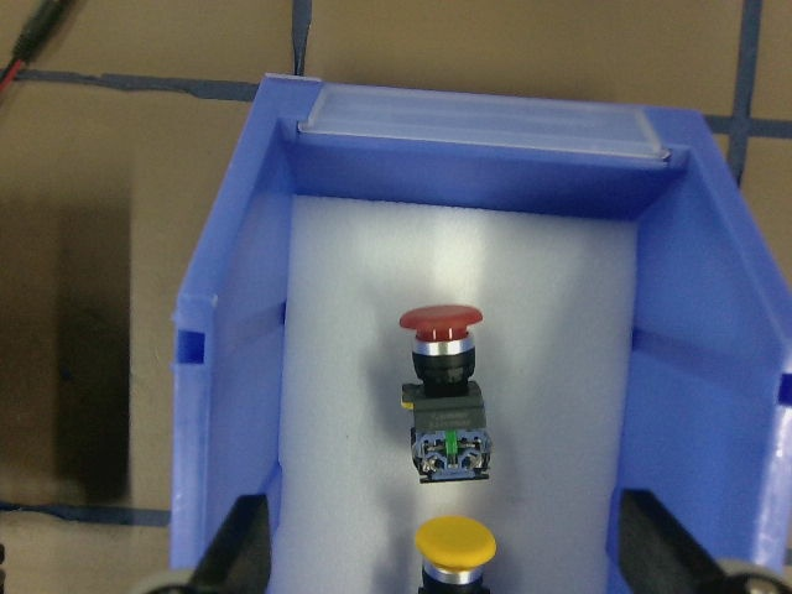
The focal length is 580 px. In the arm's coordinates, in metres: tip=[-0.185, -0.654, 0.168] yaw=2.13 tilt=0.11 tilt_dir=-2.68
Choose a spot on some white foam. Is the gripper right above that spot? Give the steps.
White foam: pixel (551, 279)
Going straight down, the gripper lands at: (423, 425)
Offset right in the image ~ 0.066 m
Offset up in the image ~ 0.065 m
Image right, in the arm's axes = (cos(yaw), sin(yaw)) = (cos(2.13), sin(2.13)) = (-0.531, 0.848)
Image up, in the arm's axes = (-sin(yaw), cos(yaw)) = (-0.848, -0.531)
Move = offset right * image right + offset up * image up = 0.066 * (-0.531, 0.848) + 0.065 * (-0.848, -0.531) = (-0.090, 0.021) m
New position = tip + move = (-0.185, -0.654) + (-0.090, 0.021) = (-0.275, -0.633) m
Distance to move = sqrt((-0.090)**2 + 0.021**2) = 0.092 m
Lined up (within 0.02 m)? 0.092 >= 0.02, so no
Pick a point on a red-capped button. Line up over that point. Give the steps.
Red-capped button: pixel (436, 322)
Going straight down, the gripper lands at: (423, 425)
Offset right in the image ~ 0.007 m
Offset up in the image ~ 0.045 m
Image right, in the arm's axes = (cos(yaw), sin(yaw)) = (cos(2.13), sin(2.13)) = (-0.531, 0.848)
Image up, in the arm's axes = (-sin(yaw), cos(yaw)) = (-0.848, -0.531)
Move = offset right * image right + offset up * image up = 0.007 * (-0.531, 0.848) + 0.045 * (-0.848, -0.531) = (-0.042, -0.018) m
New position = tip + move = (-0.185, -0.654) + (-0.042, -0.018) = (-0.227, -0.672) m
Distance to move = sqrt((-0.042)**2 + (-0.018)**2) = 0.046 m
Lined up already (within 0.02 m)? 0.046 >= 0.02, so no
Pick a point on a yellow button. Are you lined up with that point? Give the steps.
Yellow button: pixel (454, 543)
Going straight down, the gripper lands at: (423, 425)
Offset right in the image ~ 0.014 m
Offset up in the image ~ -0.058 m
Image right, in the arm's axes = (cos(yaw), sin(yaw)) = (cos(2.13), sin(2.13)) = (-0.531, 0.848)
Image up, in the arm's axes = (-sin(yaw), cos(yaw)) = (-0.848, -0.531)
Move = offset right * image right + offset up * image up = 0.014 * (-0.531, 0.848) + (-0.058) * (-0.848, -0.531) = (0.042, 0.043) m
New position = tip + move = (-0.185, -0.654) + (0.042, 0.043) = (-0.143, -0.611) m
Distance to move = sqrt(0.042**2 + 0.043**2) = 0.060 m
Lined up (within 0.02 m)? 0.060 >= 0.02, so no
